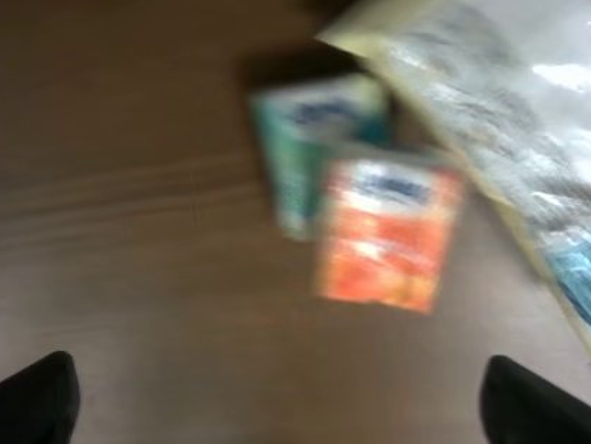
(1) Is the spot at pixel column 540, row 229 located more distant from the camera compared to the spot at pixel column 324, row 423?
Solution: nope
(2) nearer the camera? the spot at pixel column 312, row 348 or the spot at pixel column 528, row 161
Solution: The nearer to the camera, of the spot at pixel column 312, row 348 and the spot at pixel column 528, row 161, is the spot at pixel column 528, row 161.
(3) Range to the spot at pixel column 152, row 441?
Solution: The image puts the spot at pixel column 152, row 441 at a depth of 351 mm.
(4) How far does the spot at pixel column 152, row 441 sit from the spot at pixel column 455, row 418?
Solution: As the crow flies, the spot at pixel column 455, row 418 to the spot at pixel column 152, row 441 is 221 mm.
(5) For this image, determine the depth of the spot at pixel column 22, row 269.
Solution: The spot at pixel column 22, row 269 lies at roughly 291 mm from the camera.
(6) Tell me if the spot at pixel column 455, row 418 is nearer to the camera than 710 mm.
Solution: yep
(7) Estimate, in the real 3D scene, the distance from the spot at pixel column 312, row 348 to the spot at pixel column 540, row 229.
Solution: Straight-line distance, the spot at pixel column 312, row 348 to the spot at pixel column 540, row 229: 158 mm.
